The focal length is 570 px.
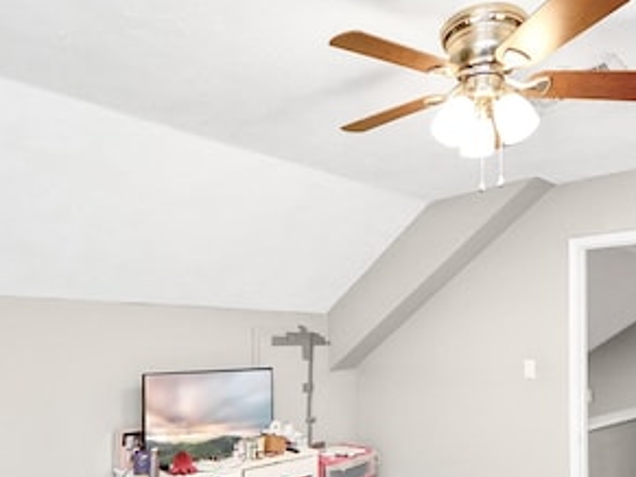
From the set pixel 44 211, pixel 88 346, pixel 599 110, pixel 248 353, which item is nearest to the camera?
pixel 599 110

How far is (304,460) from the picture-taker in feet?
11.5

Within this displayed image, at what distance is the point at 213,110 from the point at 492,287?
82.9 inches

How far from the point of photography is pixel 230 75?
2096mm

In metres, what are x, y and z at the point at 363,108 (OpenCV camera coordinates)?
(0.19, -0.49, 2.33)

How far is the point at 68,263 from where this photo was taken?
2995 millimetres

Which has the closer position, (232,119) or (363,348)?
(232,119)

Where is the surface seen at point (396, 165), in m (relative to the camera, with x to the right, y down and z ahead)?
(0.42, -0.36, 3.02)

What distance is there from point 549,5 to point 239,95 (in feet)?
4.29

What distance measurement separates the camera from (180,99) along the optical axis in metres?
2.31

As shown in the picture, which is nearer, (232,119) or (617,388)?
(232,119)

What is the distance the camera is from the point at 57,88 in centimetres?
225

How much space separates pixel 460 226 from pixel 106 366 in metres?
2.25

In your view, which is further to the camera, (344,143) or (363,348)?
(363,348)

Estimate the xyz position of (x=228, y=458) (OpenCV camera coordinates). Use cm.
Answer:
(-55, 138, 343)

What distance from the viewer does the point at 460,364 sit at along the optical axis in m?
3.72

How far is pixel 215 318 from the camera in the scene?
12.4 ft

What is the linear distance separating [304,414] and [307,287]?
3.21 feet

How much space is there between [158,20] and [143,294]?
1961 millimetres

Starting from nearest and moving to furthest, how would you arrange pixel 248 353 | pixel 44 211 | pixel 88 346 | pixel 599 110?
pixel 599 110 < pixel 44 211 < pixel 88 346 < pixel 248 353

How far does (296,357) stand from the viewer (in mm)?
4170

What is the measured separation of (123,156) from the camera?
2.63 m

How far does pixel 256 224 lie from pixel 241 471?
144 cm
